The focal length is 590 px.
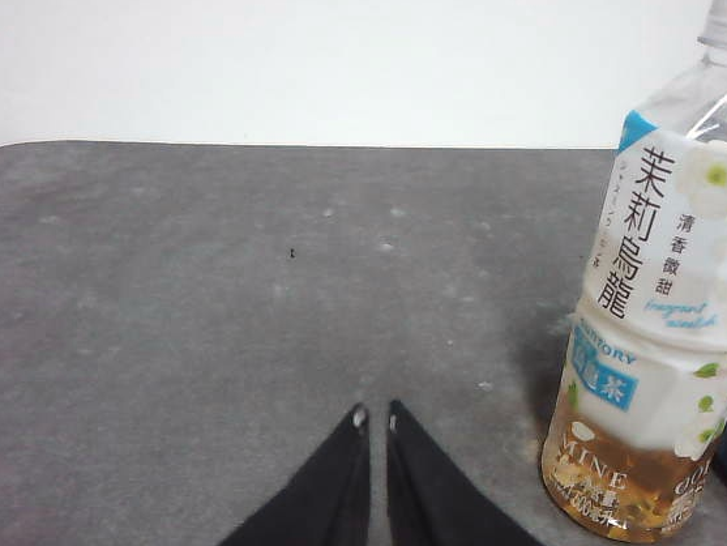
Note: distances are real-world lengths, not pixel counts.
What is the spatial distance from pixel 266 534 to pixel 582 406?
190 mm

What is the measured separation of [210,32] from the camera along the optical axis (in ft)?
2.15

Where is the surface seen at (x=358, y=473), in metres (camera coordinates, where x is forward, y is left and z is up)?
(0.095, 0.001, -0.032)

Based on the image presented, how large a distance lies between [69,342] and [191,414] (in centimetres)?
10.8

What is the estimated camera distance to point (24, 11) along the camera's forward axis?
2.101 ft

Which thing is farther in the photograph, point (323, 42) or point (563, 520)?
point (323, 42)

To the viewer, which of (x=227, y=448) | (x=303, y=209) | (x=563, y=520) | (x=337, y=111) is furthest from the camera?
(x=337, y=111)

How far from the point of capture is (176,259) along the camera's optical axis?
463 mm

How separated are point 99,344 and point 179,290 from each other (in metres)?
0.07

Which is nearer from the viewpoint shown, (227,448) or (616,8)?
(227,448)

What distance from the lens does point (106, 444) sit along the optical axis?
0.30 metres

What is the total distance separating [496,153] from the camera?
0.71 meters

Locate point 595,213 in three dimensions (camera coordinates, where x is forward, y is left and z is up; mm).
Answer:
(556, -220, 56)

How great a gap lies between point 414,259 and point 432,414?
0.581ft

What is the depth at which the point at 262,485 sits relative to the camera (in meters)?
0.28

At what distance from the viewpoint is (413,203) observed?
570mm

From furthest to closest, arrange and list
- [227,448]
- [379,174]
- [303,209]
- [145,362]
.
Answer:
1. [379,174]
2. [303,209]
3. [145,362]
4. [227,448]

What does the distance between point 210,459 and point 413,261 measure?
232 mm

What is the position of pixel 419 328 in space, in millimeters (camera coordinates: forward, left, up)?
(386, -37, -36)

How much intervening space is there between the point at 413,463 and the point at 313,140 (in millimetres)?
656

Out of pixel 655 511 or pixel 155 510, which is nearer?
pixel 655 511

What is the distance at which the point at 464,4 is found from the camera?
0.65 m

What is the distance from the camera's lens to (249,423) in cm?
30.9
